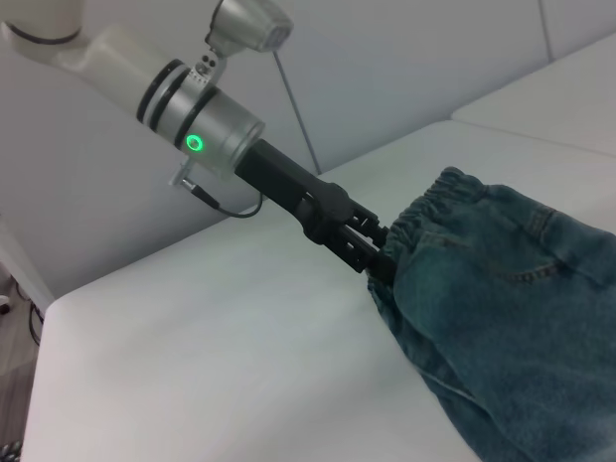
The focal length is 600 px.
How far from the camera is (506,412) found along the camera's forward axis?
0.338 m

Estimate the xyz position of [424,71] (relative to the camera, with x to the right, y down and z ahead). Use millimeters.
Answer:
(162, -222, 837)

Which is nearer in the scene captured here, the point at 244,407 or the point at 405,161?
the point at 244,407

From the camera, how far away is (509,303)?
414 mm

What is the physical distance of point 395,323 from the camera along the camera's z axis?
44.9cm

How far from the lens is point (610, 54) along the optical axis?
2.771 ft

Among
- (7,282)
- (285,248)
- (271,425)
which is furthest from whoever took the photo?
(7,282)

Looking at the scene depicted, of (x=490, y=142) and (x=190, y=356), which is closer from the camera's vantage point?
(x=190, y=356)

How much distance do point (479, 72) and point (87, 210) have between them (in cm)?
56.9

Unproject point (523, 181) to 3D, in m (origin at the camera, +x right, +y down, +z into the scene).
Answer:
(0.211, -0.049, 0.591)

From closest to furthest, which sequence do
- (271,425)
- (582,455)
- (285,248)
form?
(582,455) → (271,425) → (285,248)

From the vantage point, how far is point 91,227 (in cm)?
78.4

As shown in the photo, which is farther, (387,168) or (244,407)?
(387,168)

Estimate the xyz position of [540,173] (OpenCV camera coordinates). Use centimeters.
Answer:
(22.9, -5.7, 59.3)

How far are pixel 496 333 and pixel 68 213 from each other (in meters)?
0.572

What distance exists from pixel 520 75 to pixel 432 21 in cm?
17.2

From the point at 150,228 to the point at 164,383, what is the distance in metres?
0.343

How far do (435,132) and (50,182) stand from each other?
501mm

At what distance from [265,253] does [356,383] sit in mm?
275

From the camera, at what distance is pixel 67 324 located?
694 millimetres

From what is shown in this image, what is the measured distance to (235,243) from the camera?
0.726 m

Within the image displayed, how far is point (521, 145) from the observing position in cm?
67.2

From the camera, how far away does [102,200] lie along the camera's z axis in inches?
30.48
